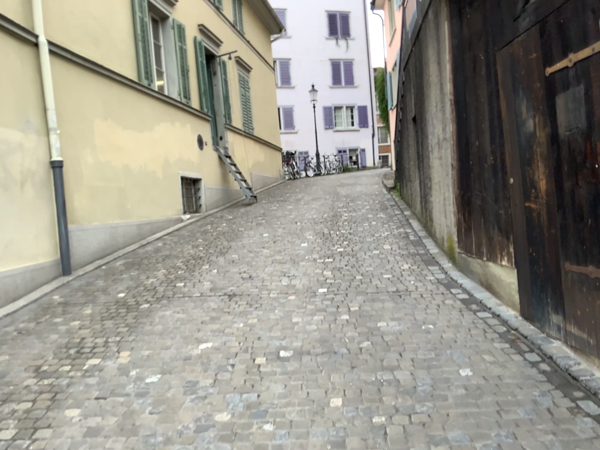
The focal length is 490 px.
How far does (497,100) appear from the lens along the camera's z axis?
3998 mm

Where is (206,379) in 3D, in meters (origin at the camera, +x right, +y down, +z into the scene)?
(-0.57, 1.00, 3.20)

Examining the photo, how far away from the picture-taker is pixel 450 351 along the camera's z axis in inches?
135

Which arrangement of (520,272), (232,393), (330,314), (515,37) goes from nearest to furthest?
(232,393)
(515,37)
(520,272)
(330,314)

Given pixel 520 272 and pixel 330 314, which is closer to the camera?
pixel 520 272

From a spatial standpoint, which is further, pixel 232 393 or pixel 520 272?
pixel 520 272

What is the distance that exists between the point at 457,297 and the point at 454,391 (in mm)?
1717

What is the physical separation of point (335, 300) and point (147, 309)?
1.78 metres

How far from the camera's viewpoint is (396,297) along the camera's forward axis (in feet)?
15.0

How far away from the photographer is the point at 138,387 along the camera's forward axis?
10.3ft

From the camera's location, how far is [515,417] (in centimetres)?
261

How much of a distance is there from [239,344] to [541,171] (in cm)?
250

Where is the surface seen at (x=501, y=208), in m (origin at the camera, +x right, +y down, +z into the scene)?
(1.71, -0.14, 4.10)

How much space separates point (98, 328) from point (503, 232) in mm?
3545

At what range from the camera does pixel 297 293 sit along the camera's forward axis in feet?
16.2

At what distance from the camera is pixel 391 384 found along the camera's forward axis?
9.92 feet

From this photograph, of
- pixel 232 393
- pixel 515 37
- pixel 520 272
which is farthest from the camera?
pixel 520 272

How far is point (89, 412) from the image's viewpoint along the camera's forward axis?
2.85m

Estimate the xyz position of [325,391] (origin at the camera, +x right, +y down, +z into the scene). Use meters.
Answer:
(0.19, 1.00, 2.97)

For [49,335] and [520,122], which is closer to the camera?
[520,122]

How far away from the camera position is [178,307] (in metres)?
4.71

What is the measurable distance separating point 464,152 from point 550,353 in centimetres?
224

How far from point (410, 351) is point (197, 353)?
1528 millimetres
